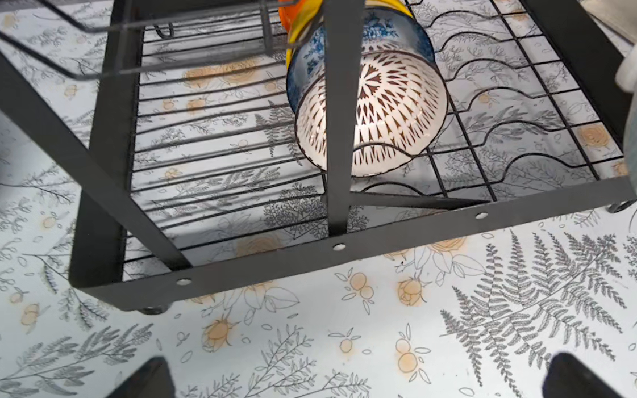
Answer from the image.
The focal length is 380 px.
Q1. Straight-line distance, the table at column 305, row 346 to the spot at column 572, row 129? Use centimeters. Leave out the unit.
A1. 28.7

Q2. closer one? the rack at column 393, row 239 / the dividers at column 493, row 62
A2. rack

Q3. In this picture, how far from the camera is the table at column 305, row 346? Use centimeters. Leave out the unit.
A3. 27.7

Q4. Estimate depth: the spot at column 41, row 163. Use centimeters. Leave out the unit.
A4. 35.8

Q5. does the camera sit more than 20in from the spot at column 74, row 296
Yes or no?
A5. No.

